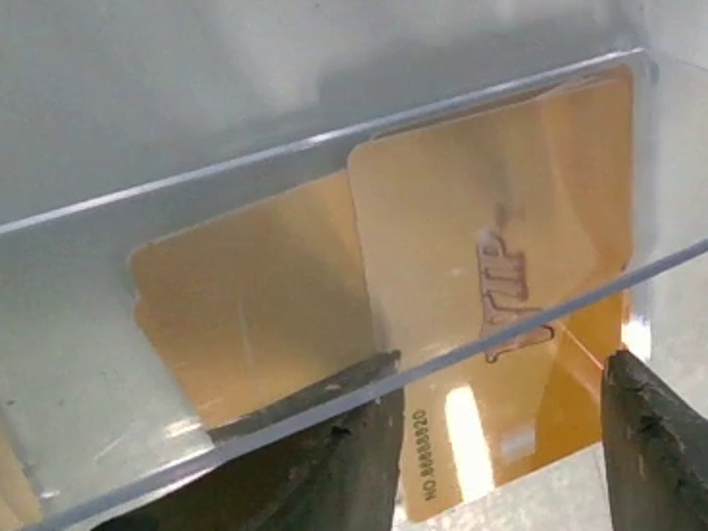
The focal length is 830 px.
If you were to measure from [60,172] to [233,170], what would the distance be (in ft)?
0.079

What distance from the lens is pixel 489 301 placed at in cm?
15.8

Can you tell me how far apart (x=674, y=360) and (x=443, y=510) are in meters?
0.070

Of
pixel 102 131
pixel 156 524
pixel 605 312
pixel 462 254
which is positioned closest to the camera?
pixel 156 524

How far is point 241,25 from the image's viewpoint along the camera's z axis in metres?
0.124

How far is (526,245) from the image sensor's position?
6.19 inches

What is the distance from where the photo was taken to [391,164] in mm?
142

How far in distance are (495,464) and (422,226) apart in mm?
62

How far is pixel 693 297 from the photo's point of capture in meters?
0.192

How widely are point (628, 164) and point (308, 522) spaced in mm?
101

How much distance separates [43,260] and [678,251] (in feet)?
0.413

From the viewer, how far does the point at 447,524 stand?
19.2cm

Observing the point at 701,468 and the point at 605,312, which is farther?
the point at 605,312

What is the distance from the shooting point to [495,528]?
0.200 m

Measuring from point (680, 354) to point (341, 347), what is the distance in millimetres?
97

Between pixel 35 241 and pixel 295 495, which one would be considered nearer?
pixel 295 495

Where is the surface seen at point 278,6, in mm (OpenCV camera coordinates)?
(-11, -38, 125)

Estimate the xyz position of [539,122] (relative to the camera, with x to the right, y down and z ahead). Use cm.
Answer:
(3.4, -2.6, 14.9)

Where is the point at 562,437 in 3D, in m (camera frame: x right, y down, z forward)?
(0.047, 0.039, 0.181)

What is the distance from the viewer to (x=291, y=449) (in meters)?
0.101

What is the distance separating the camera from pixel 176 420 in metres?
0.151

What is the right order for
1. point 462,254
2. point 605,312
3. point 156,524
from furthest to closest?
point 605,312, point 462,254, point 156,524

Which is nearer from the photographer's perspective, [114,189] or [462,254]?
[114,189]
